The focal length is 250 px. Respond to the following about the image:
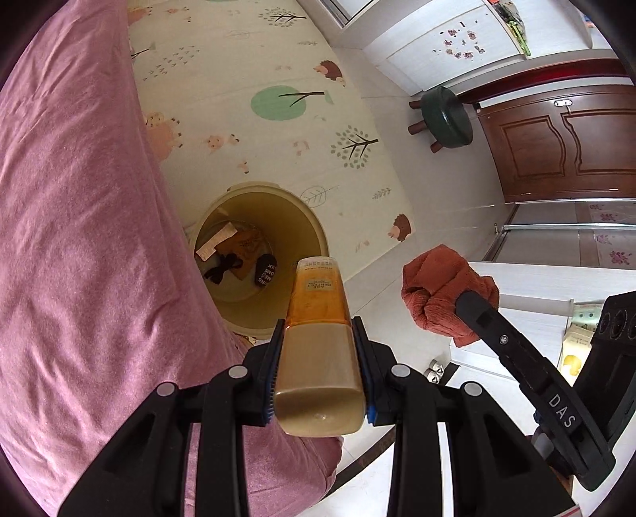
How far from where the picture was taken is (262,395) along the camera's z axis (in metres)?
0.068

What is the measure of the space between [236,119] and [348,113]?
0.462 meters

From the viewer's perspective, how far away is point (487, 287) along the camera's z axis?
0.434ft

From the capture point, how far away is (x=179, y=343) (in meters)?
0.162

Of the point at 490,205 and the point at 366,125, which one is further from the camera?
the point at 490,205

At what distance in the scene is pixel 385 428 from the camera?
42.57 inches

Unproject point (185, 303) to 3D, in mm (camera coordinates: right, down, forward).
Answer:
(-111, 31, 180)

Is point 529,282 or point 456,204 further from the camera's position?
point 456,204

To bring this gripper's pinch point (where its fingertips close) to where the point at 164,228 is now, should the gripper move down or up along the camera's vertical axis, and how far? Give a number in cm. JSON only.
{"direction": "up", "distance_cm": 7.0}

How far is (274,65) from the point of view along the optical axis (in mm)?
685

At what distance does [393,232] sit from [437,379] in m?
0.890

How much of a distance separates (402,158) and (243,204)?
0.845 meters

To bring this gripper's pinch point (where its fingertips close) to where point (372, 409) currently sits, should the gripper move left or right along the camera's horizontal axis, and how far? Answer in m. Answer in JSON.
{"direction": "right", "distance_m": 0.017}

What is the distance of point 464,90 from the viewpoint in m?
1.027

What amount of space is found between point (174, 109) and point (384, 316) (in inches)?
43.47

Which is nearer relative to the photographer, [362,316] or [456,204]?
[362,316]

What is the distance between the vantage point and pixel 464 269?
0.130m

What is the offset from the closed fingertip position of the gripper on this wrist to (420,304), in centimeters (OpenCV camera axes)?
(6.2, -1.1, 0.9)

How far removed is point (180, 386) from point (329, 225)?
739 millimetres

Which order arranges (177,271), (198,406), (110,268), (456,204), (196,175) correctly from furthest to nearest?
(456,204) > (196,175) > (177,271) > (110,268) > (198,406)

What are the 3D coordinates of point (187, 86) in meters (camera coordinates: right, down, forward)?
(-0.427, -0.579, 0.545)

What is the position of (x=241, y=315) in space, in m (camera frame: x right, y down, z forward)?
(-0.197, 0.125, 0.588)

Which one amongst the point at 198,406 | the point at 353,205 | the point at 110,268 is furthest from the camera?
the point at 353,205

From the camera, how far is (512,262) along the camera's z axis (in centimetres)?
112.3

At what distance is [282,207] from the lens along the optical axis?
51.1 cm

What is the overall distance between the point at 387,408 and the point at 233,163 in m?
0.745

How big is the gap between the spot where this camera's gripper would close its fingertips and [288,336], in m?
0.041
